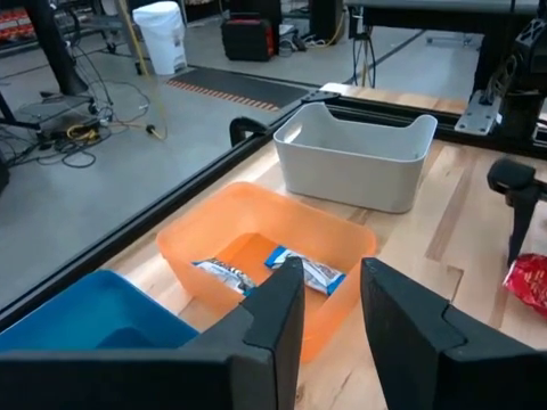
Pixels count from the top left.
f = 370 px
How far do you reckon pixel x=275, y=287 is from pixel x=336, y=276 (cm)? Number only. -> 29.6
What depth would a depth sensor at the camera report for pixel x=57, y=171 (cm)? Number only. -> 245.4
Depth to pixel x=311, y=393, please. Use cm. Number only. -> 29.0
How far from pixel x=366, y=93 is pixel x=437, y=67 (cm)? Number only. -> 301.0
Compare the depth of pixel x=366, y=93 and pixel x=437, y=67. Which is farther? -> pixel x=437, y=67
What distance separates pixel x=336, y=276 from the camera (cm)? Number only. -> 36.9
